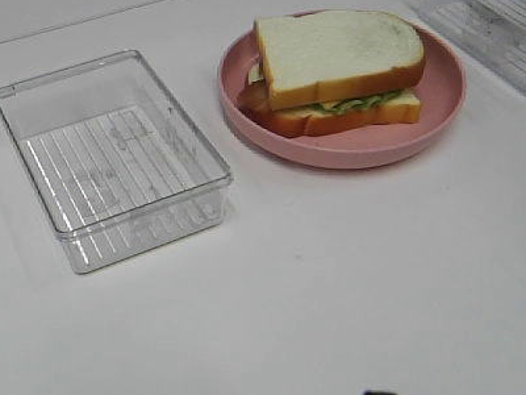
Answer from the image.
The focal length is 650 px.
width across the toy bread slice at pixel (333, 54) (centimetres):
13.3
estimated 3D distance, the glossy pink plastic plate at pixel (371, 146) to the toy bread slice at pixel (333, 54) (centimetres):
8.3
